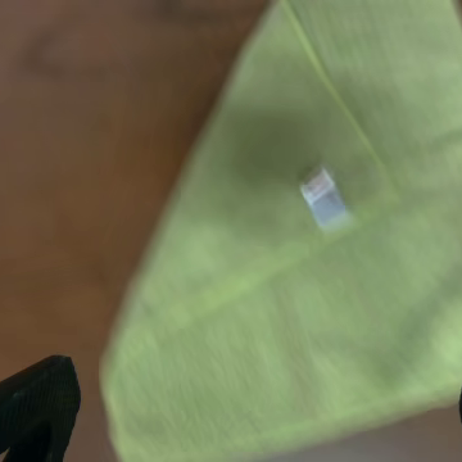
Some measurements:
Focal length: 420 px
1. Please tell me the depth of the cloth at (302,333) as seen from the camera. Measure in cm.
26.5 centimeters
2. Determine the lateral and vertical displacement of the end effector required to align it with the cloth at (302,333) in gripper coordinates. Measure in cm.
Right 2.3 centimeters, then down 10.2 centimeters
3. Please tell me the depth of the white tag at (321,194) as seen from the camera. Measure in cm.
28.1 centimeters
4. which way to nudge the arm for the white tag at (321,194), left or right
Right
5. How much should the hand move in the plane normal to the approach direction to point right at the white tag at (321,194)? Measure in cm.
Right 3.7 centimeters, then down 2.9 centimeters
